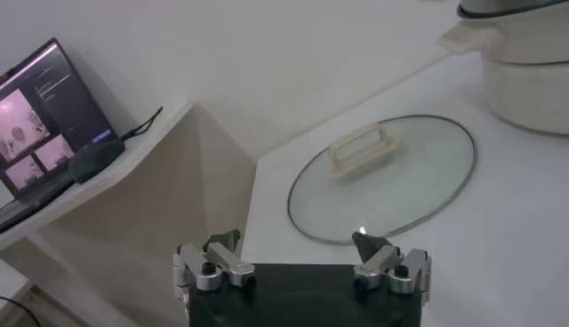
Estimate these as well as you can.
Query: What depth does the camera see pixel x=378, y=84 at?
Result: About 65.3 cm from the camera.
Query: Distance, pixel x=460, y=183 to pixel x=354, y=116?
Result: Around 32.3 cm.
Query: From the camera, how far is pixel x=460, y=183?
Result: Approximately 33.3 cm.
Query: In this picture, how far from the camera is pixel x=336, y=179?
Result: Roughly 46.0 cm.
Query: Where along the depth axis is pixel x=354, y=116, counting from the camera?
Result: Depth: 62.6 cm.
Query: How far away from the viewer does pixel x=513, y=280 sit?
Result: Around 23.3 cm.
